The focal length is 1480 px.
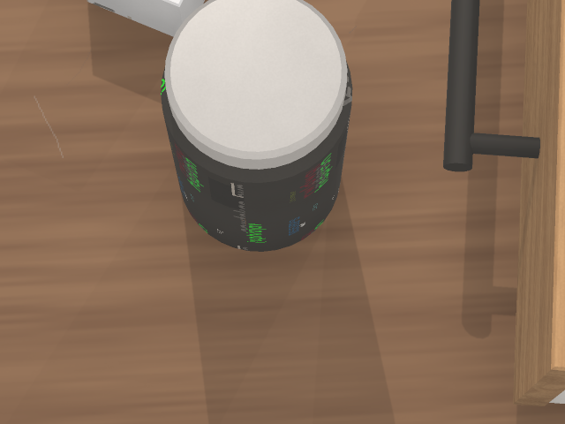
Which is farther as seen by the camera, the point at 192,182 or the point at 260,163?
the point at 192,182

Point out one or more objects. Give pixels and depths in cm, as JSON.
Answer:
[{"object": "jar", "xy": [257, 119], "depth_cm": 48.4}]

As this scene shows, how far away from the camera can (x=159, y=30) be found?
0.622 meters

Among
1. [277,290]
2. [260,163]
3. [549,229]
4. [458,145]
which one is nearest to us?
[260,163]

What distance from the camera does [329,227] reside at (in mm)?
602

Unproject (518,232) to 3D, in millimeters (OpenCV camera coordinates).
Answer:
(96, 8, 601)

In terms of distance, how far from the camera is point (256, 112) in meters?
0.485

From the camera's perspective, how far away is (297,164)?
49.9 centimetres

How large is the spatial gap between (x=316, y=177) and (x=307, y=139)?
0.037 metres

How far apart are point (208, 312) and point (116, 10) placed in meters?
0.134

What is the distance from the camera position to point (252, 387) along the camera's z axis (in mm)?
584

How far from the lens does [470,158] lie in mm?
553

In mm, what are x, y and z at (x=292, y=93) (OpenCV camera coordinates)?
(3, -39, 486)

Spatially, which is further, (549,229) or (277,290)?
(277,290)

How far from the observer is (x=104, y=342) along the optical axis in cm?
58.9

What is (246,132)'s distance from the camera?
1.584 ft

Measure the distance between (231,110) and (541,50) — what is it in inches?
5.74

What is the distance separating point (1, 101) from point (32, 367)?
113 millimetres
